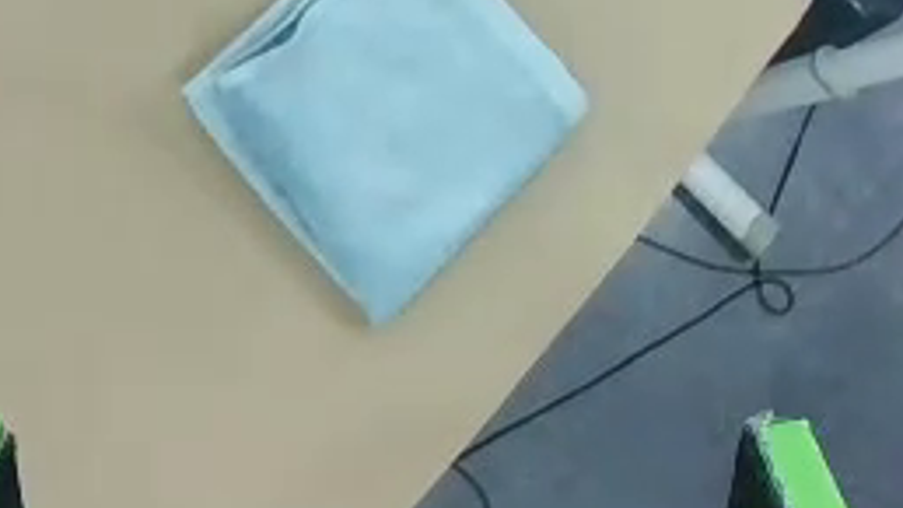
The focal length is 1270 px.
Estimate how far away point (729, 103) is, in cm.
80.5
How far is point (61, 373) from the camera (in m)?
0.656
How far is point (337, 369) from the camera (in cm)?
70.0
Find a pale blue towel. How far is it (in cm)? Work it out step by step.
Pixel: (386, 103)
Endpoints: (273, 212), (506, 5)
Apparent span = sqrt((506 - 273)^2 + (212 - 5)^2) = 312 px
Actual span ≈ 18.3 cm
Depth = focal length * actual span / apparent span = 1270 * 18.3 / 312 = 74.5 cm
